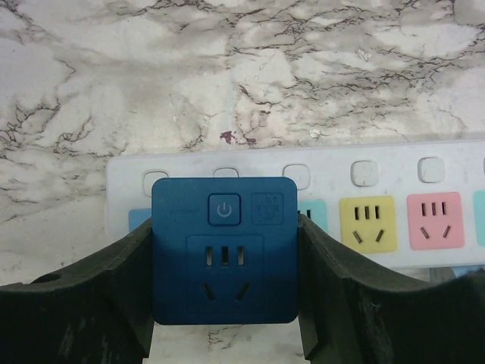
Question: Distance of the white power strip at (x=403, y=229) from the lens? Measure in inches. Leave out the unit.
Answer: 7.1

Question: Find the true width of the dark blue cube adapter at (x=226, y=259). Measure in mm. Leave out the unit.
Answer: 58

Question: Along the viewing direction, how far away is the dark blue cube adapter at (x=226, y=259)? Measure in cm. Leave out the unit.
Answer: 12.3

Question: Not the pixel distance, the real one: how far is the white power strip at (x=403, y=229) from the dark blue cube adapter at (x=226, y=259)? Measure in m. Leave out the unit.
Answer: 0.119

